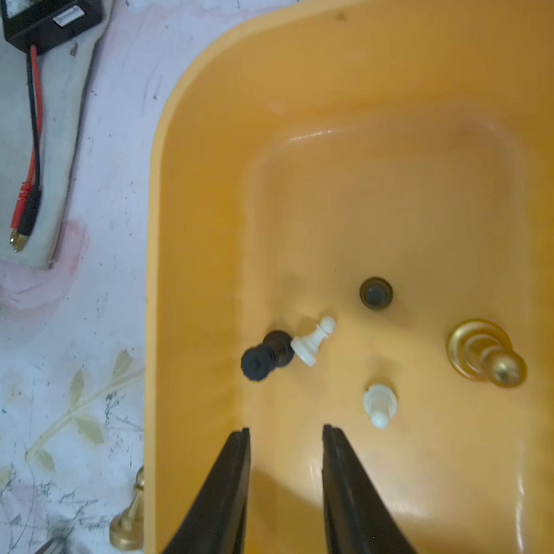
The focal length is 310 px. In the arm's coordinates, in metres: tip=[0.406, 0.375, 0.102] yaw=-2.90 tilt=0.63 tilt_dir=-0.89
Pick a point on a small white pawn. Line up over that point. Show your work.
Small white pawn: at (306, 345)
Spot straight below the gripper: (323, 389)
Gap right in the picture ~ -0.006 m
Gap up in the picture ~ 0.022 m
Picture right, in the arm's axes = (cos(yaw), sin(yaw)) = (cos(-2.90), sin(-2.90)) = (-0.971, -0.239)
Picture up, in the arm's axes = (-sin(yaw), cos(yaw)) = (0.239, -0.971)
Move = gap right * picture right + gap up * picture up = -0.006 * (-0.971, -0.239) + 0.022 * (0.239, -0.971) = (0.011, -0.020) m
Goal = tip + move = (0.406, 0.375) + (0.011, -0.020) = (0.417, 0.355) m
Distance to move = sqrt(0.011**2 + (-0.020)**2) = 0.023 m
Lined up to begin with (within 0.02 m)? 0.023 >= 0.02, so no
